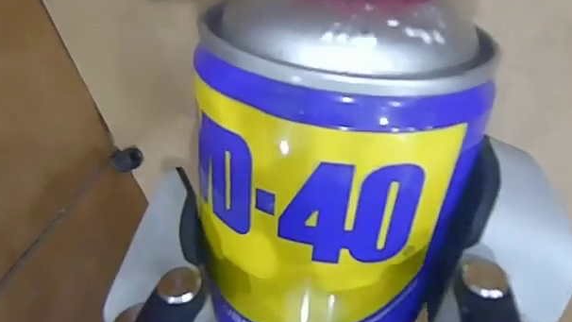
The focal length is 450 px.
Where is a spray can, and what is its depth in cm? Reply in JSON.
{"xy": [345, 93], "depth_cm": 7.3}
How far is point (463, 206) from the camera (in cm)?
9.8
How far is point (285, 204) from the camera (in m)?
0.084
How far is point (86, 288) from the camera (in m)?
0.134
